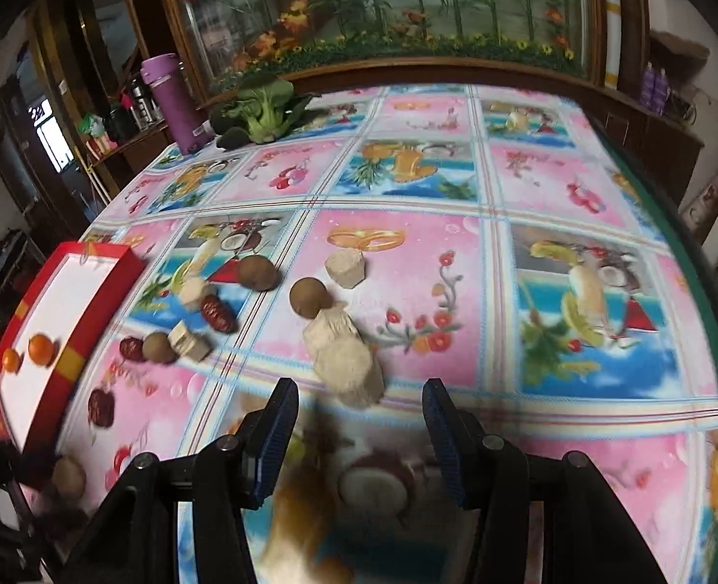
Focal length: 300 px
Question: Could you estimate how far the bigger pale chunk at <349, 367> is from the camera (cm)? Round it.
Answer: Its depth is about 12 cm.

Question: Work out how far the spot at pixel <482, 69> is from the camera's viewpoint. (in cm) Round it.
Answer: I'd estimate 80 cm.

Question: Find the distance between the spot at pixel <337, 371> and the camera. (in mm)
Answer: Roughly 115 mm from the viewpoint.

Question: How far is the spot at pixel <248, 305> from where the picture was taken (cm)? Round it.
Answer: Roughly 18 cm.

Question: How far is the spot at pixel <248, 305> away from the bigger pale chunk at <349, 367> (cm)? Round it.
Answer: That's roughly 9 cm.

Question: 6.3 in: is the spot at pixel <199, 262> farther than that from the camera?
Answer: yep

